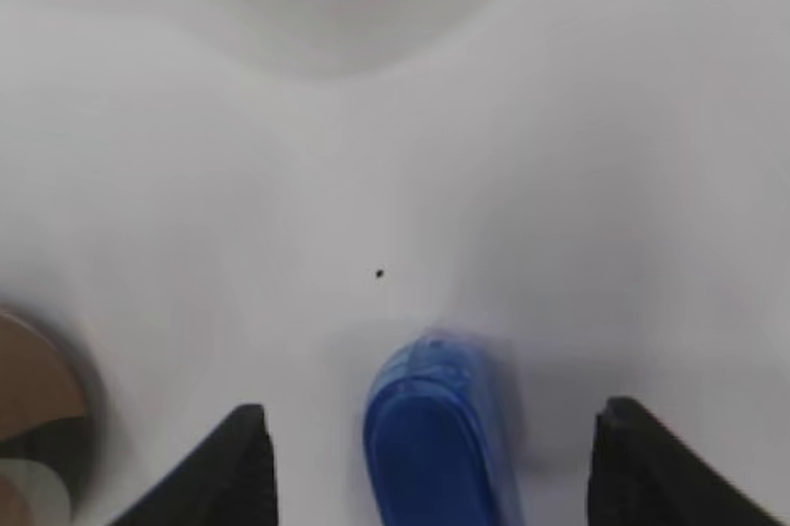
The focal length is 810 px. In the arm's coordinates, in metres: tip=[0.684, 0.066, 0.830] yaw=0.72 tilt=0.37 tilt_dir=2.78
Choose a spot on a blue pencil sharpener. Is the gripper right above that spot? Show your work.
Blue pencil sharpener: at (443, 457)
Spot straight below the gripper: (427, 422)
Offset right in the image ≈ 0.002 m
Offset up in the image ≈ -0.005 m
Image right, in the arm's axes = (cos(yaw), sin(yaw)) = (cos(0.72), sin(0.72)) = (0.752, 0.659)
Image up, in the arm's axes = (-sin(yaw), cos(yaw)) = (-0.659, 0.752)
Move = offset right · image right + offset up · image up = 0.002 · (0.752, 0.659) + (-0.005) · (-0.659, 0.752) = (0.005, -0.002) m
Target = tip + move = (0.684, 0.066) + (0.005, -0.002) = (0.689, 0.064) m
Distance to move = √(0.005² + (-0.002)²) = 0.005 m
Lined up (within 0.02 m)? 0.005 < 0.02, so yes
